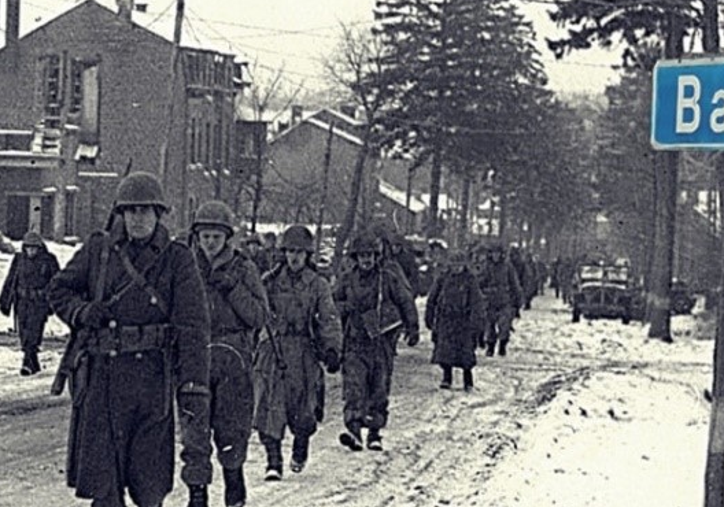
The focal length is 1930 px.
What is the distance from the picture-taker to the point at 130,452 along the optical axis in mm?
9192

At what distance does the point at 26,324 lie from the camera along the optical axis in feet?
79.6

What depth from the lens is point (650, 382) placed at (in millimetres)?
27569

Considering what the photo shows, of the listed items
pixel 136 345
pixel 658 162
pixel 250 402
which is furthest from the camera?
pixel 658 162

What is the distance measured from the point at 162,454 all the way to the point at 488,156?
6454cm

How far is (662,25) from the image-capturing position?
33298 millimetres

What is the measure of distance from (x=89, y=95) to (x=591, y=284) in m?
22.6

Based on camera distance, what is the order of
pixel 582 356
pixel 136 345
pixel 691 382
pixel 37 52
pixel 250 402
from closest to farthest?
1. pixel 136 345
2. pixel 250 402
3. pixel 691 382
4. pixel 582 356
5. pixel 37 52

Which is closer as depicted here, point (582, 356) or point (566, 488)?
point (566, 488)

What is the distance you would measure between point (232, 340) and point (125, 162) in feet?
189

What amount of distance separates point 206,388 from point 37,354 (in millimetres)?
15528

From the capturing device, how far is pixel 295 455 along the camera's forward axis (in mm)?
15370

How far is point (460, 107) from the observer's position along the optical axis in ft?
232

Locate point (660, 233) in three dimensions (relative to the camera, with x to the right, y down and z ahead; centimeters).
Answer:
(653, -44, 4287)

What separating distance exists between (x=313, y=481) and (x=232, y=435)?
236 centimetres

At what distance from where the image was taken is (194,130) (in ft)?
239

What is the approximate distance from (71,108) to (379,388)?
53.6 metres

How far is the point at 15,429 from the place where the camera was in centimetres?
1722

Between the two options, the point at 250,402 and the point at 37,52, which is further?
the point at 37,52

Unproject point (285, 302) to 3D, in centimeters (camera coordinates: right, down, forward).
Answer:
(-59, 38, 1489)

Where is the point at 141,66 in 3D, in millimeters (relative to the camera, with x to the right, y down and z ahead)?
(-8043, -6849, 70164)

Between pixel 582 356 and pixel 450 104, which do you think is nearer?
pixel 582 356

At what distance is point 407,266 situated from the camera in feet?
112
